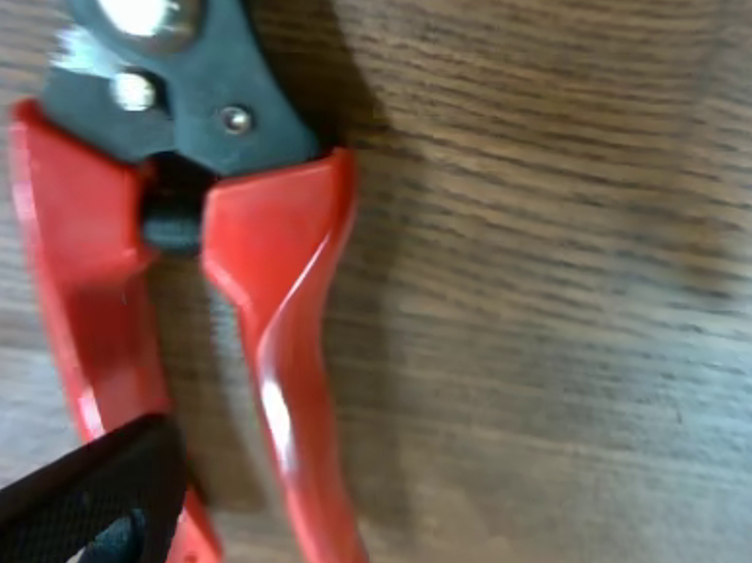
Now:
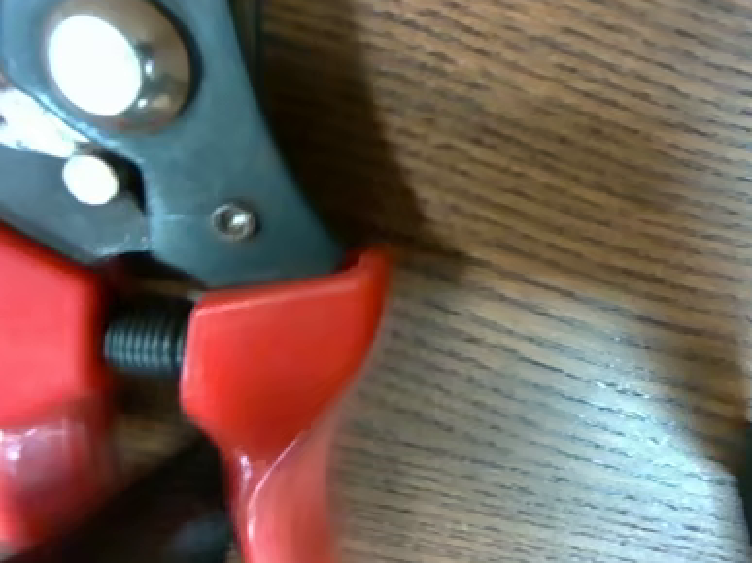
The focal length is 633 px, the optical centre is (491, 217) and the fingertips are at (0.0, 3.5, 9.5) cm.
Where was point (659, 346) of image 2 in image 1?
[605, 201]
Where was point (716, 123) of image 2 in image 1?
out of view
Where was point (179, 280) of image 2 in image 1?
[198, 181]
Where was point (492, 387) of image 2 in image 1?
[470, 255]
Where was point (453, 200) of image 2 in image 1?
[413, 91]
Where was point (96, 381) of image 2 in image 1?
[139, 253]
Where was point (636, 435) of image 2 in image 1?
[602, 288]
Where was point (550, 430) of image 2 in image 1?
[528, 290]
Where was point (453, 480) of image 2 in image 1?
[453, 347]
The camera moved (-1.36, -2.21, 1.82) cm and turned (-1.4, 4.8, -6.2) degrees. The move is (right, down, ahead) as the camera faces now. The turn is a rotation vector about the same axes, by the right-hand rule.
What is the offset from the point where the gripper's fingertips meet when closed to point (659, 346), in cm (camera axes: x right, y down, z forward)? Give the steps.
Same point in image 1: (605, 201)
Lens distortion: small
Without the rotation = (605, 201) rotated by (1.4, -4.8, 6.2) degrees = (553, 195)
Parallax in y = 195 − 346 = -151 px
Pixels from centre = 195 − 217 = -22 px
Depth = (focal length × move down − pixels from centre × move ahead) / parallax = (633 × (-2.21) − (-22) × 1.82) / (-151) = (-1398.93 − (-40.04)) / (-151) = -1358.89 / (-151) = 9.0 cm
Right of the camera = (x − centre x) × depth / focal length = (659 − 491) × 9.0 / 633 = 2.4 cm
Down from the camera = (y − centre y) × depth / focal length = (346 − 217) × 9.0 / 633 = 1.8 cm
From the fingertips = (right, down, depth) − fingertips = (2.4, 1.8, 9.0) − (0.0, 3.5, 9.5) = (2.4, -1.7, -0.5) cm
Would closing now pinch that exact spot? maybe
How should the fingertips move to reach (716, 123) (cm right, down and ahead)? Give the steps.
Same point in image 1: out of view, so can't triangulate
Depth by eye ≈ 7.7 cm
Right of the camera = (x − centre x) × depth / focal length = (716 − 491) × 7.7 / 633 = 2.7 cm
Down from the camera = (y − centre y) × depth / focal length = (123 − 217) × 7.7 / 633 = -1.1 cm
From the fingertips = (right, down, depth) − fingertips = (2.7, -1.1, 7.7) − (0.0, 3.5, 9.5) = (2.7, -4.6, -1.8) cm
Would closing now pinch that exact spot? no
